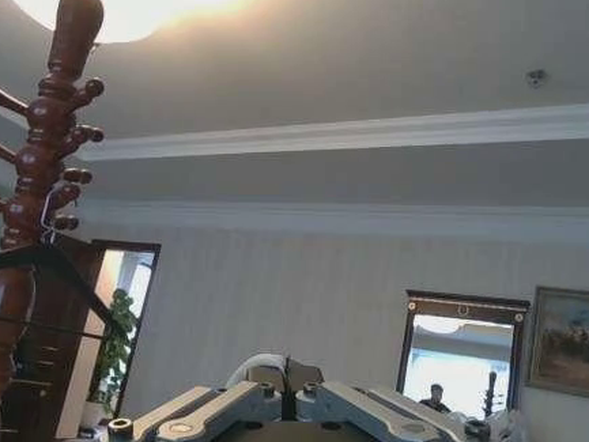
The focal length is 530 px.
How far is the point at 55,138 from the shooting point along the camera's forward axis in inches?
36.86

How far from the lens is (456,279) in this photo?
11.617 feet

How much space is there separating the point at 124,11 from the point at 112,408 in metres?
4.844

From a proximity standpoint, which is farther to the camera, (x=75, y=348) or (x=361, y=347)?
(x=75, y=348)

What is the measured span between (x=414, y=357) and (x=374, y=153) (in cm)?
134.3

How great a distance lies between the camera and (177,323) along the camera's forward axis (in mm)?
4418

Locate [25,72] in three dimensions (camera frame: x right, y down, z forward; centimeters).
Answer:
(-164.8, -91.0, 318.7)

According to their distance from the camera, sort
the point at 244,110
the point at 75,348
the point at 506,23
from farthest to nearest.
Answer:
1. the point at 75,348
2. the point at 244,110
3. the point at 506,23

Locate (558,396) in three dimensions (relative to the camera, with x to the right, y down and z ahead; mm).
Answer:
(1490, 997, 3062)

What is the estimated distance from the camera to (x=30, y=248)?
78.5cm

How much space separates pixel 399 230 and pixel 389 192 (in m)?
0.342

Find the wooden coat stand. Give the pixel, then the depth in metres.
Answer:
[7, 318], 0.830 metres

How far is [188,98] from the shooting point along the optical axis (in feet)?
10.347

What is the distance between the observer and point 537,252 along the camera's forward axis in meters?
3.382

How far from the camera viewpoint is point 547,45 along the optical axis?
219.2 cm

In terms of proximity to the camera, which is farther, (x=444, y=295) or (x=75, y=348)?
(x=75, y=348)

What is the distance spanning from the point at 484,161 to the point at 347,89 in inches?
33.18

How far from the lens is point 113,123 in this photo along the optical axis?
3678mm
